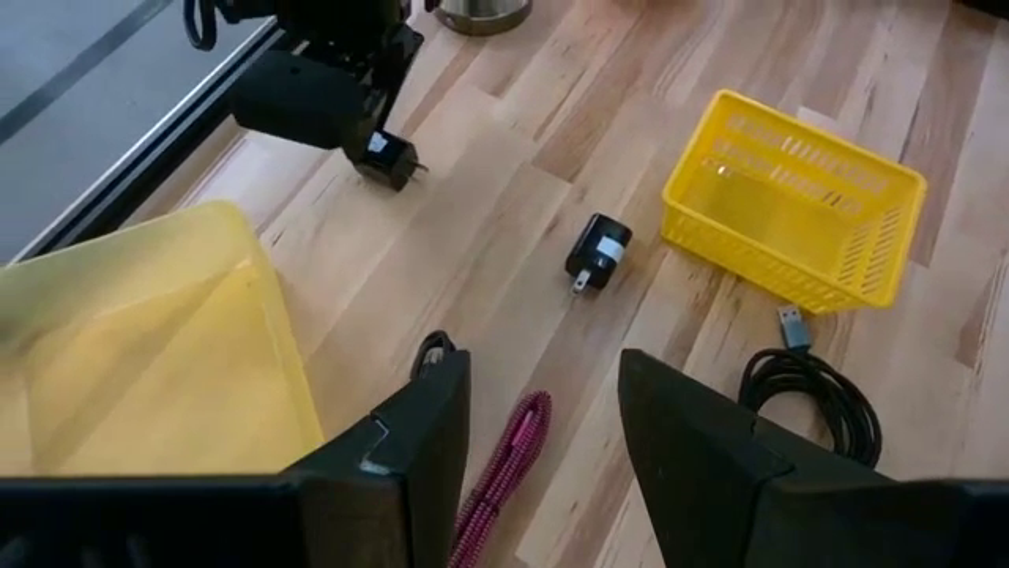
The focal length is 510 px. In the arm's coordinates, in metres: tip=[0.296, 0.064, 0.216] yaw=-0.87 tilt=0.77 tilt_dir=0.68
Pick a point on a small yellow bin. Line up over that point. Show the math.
Small yellow bin: pixel (793, 207)
Going straight down, the gripper lands at: (519, 468)
Gap right in the picture ≈ 0.222 m
Gap up in the picture ≈ 0.197 m
Picture right, in the arm's axes = (cos(yaw), sin(yaw)) = (cos(-0.87), sin(-0.87)) = (0.645, -0.764)
Picture up, in the arm's axes = (-sin(yaw), cos(yaw)) = (0.764, 0.645)
Move = gap right × picture right + gap up × picture up = 0.222 × (0.645, -0.764) + 0.197 × (0.764, 0.645) = (0.294, -0.043) m
Goal = tip + move = (0.296, 0.064) + (0.294, -0.043) = (0.590, 0.021) m
Length of the move = √(0.294² + (-0.043)²) = 0.297 m
Lined up before the move (within 0.02 m)? 0.297 ≥ 0.02, so no
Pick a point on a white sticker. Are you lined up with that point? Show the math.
White sticker: pixel (607, 246)
Going straight down, the gripper lands at: (519, 468)
Gap right in the picture ≈ 0.061 m
Gap up in the picture ≈ 0.142 m
Picture right, in the arm's axes = (cos(yaw), sin(yaw)) = (cos(-0.87), sin(-0.87)) = (0.645, -0.764)
Picture up, in the arm's axes = (-sin(yaw), cos(yaw)) = (0.764, 0.645)
Move = gap right × picture right + gap up × picture up = 0.061 × (0.645, -0.764) + 0.142 × (0.764, 0.645) = (0.148, 0.045) m
Goal = tip + move = (0.296, 0.064) + (0.148, 0.045) = (0.444, 0.109) m
Length of the move = √(0.148² + 0.045²) = 0.155 m
Lined up (within 0.02 m)? 0.155 ≥ 0.02, so no
